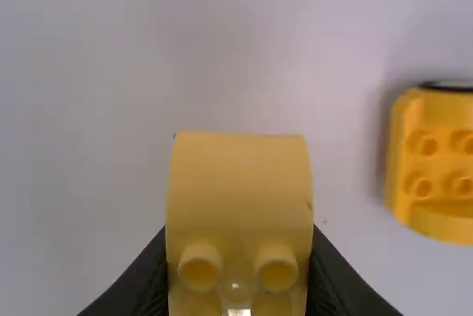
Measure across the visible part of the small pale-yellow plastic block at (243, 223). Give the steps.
True size ≈ 3.1 cm
Opposite edges: (166, 223), (312, 223)
Apparent size = 312 − 166 = 146 px
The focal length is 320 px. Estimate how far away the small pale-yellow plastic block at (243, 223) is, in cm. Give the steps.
Depth = focal length × true size / apparent size = 320 × 3.1 / 146 = 6.8 cm
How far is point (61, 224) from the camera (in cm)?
14.4
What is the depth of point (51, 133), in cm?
13.6
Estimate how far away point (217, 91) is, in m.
0.135
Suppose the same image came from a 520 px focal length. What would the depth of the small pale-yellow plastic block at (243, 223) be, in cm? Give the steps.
Depth = focal length × true size / apparent size = 520 × 3.1 / 146 = 11.0 cm
